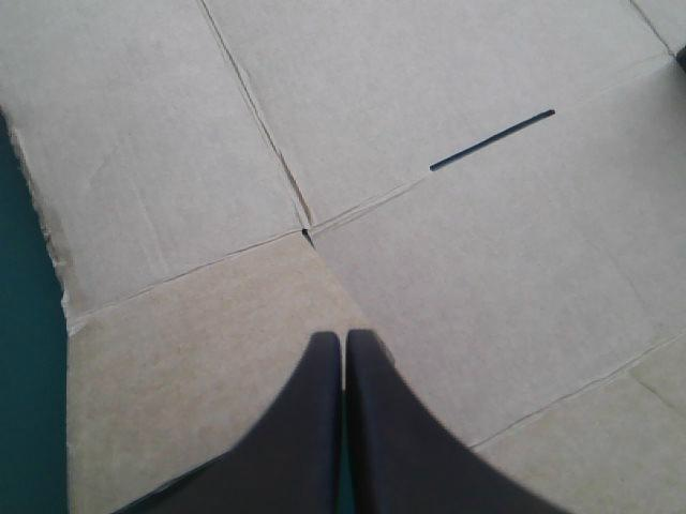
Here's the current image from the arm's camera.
Give me the depth of the board at pixel column 429, row 269. In centimetres, please. Just the number.
Answer: 21.6
Find the real distance, not the image one, between the spot at pixel column 69, row 235 and the board at pixel column 429, row 269. In centimetres, please. Just the number.
Answer: 15.2
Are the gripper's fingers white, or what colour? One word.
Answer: Black
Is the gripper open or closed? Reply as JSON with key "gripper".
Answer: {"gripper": "closed"}
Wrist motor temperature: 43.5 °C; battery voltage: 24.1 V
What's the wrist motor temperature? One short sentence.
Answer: The wrist motor temperature is 43.5 °C.
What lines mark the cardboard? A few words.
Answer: Straight creases and fold lines
